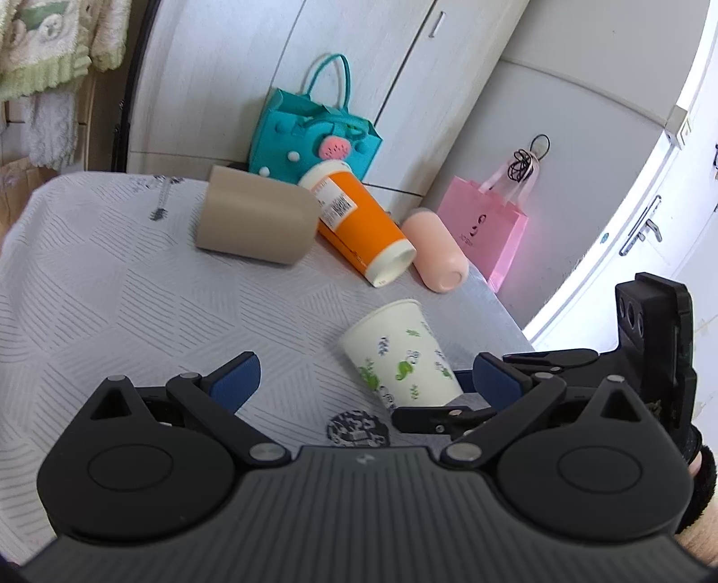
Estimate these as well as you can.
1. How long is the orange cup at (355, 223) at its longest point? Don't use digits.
fifteen centimetres
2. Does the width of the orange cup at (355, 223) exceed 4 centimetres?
yep
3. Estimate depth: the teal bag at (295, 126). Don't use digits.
sixty-seven centimetres
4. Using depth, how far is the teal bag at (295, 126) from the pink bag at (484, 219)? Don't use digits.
sixty centimetres
